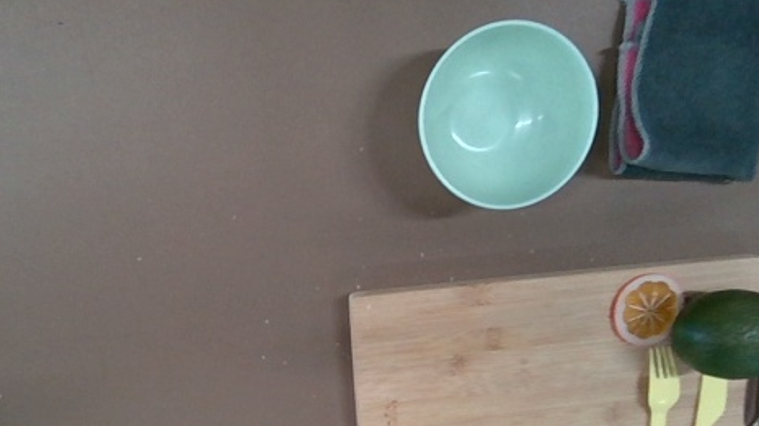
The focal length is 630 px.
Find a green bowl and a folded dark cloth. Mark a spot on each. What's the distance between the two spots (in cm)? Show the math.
Green bowl: pixel (510, 113), depth ~ 44.9 cm
Folded dark cloth: pixel (701, 74), depth ~ 44.8 cm
Gap in the image plane ~ 14.0 cm
Depth gap = 44.9 - 44.8 = 0.1 cm
Total distance = sqrt(gap in the image plane**2 + depth gap**2) = sqrt(14.0**2 + 0.1**2) = 14.0 cm
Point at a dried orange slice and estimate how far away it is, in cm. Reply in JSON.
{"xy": [647, 309], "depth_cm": 48.9}
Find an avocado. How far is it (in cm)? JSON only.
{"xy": [736, 333], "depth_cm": 44.2}
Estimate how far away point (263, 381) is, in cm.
50.4
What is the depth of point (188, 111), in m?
0.449
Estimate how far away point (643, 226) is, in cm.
49.2
